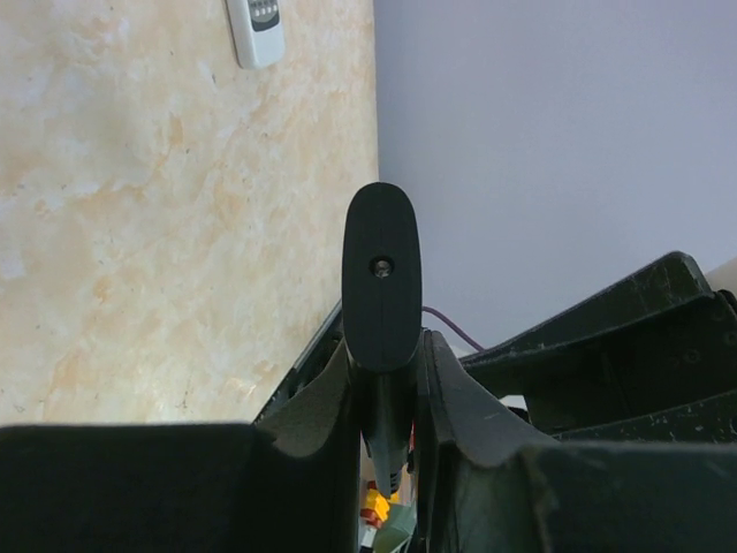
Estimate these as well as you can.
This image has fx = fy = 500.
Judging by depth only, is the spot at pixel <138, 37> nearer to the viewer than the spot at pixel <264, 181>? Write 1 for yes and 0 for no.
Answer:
1
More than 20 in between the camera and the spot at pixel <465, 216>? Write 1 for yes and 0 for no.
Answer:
1
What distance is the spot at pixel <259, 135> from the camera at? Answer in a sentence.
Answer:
Its depth is about 16.9 in.
